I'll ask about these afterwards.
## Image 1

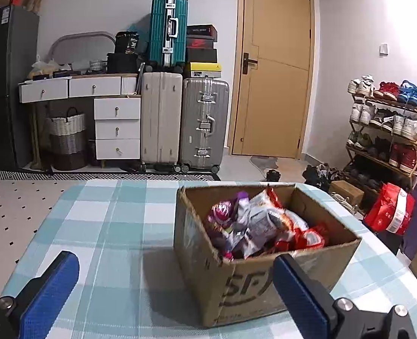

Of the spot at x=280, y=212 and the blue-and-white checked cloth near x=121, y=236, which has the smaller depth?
the spot at x=280, y=212

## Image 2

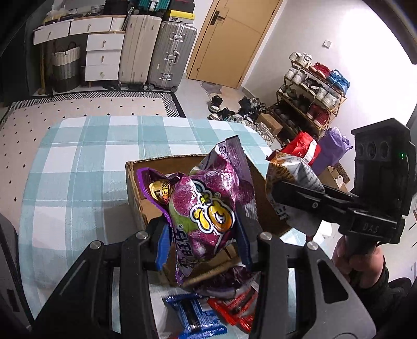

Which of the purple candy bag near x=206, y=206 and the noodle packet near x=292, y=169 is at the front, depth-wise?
the purple candy bag

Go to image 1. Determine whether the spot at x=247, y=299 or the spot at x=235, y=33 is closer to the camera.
the spot at x=247, y=299

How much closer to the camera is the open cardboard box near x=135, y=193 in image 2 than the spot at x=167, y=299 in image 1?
110mm

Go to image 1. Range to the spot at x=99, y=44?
2086mm

